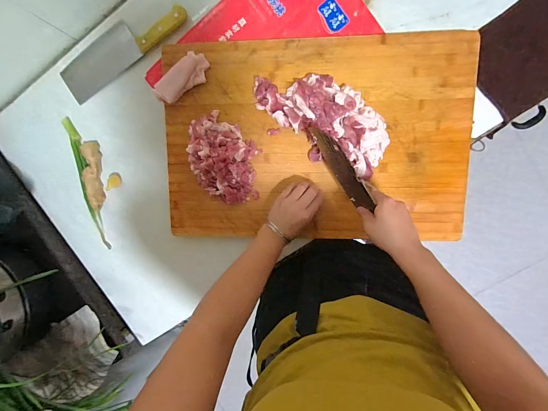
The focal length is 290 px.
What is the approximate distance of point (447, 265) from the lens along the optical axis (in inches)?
49.03

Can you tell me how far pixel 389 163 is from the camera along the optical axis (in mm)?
533

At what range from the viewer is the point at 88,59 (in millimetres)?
581

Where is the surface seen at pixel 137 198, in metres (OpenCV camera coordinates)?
(-0.299, -0.015, 0.625)

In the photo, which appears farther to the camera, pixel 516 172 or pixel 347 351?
pixel 516 172

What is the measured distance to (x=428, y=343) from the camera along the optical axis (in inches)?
14.45

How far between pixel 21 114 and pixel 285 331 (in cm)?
68.1

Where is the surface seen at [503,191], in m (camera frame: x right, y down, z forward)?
(0.961, -0.056, 1.195)

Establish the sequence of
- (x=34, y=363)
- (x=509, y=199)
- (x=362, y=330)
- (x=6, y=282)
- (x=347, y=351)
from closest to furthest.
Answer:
(x=347, y=351) → (x=362, y=330) → (x=6, y=282) → (x=34, y=363) → (x=509, y=199)

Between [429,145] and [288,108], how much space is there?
26.5cm

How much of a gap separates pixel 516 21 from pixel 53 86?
0.891 meters

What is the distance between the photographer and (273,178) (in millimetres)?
557

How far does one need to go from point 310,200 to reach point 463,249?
3.509 feet

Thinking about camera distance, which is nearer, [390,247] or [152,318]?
[390,247]

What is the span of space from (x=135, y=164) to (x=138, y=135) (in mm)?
62

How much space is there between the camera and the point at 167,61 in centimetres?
54.4

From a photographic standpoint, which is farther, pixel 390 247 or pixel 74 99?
pixel 74 99

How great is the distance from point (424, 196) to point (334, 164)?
0.660ft

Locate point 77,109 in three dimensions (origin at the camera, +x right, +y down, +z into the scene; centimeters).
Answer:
(-40.9, -19.8, 59.4)

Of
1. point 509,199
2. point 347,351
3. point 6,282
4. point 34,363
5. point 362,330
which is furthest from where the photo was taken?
point 509,199

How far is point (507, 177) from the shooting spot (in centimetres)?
119.8

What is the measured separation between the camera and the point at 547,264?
1.210m

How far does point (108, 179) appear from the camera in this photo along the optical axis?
59.7 centimetres
